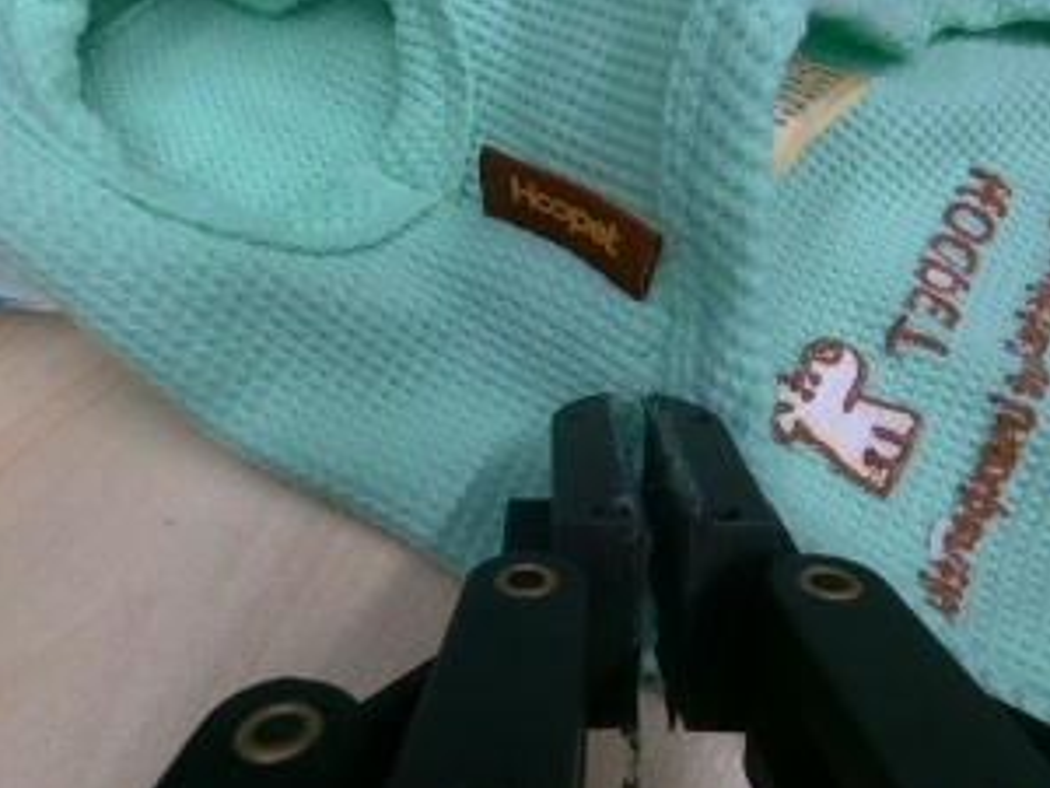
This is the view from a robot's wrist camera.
Hooking the green cloth at 204,155 and towing it leftward across the picture would take it which way, away from the centre or toward the centre?
away from the centre
Measuring x from the photo's centre, increasing to the left, is the green cloth at 204,155's horizontal error negative or positive?
positive
